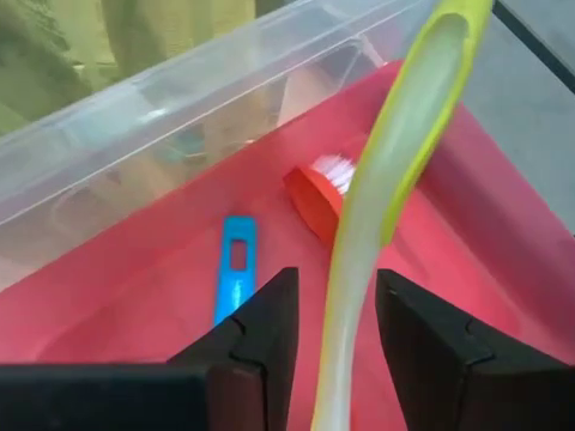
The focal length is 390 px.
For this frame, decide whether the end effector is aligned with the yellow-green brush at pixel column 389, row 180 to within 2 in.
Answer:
Yes.
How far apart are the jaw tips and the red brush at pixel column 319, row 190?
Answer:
9.8 cm.
